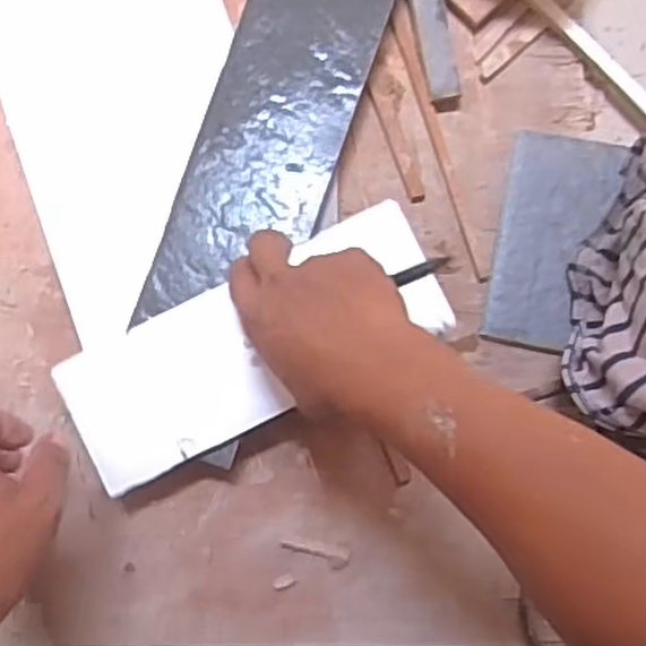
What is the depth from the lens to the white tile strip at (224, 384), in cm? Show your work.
Edge pixels: (76, 430), (425, 255)
True size across the line of sight ≈ 25.4 cm
Size in the image = √((425 - 76)² + (430 - 255)²) = 390 px
Focal length ≈ 810 px
Distance = focal length × true size / size in the image = 810 × 25.4 / 390 = 52.8 cm
